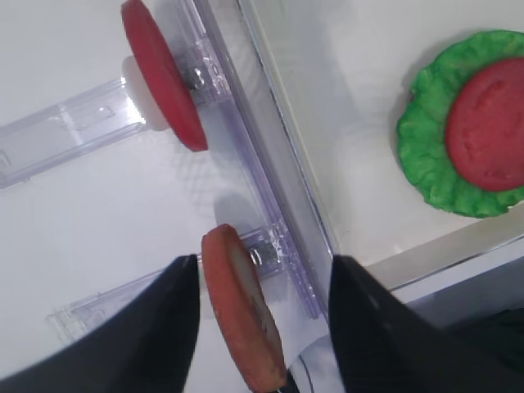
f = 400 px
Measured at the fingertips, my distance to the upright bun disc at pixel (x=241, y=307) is 82 millimeters.
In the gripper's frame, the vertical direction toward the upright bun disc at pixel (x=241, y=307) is down.
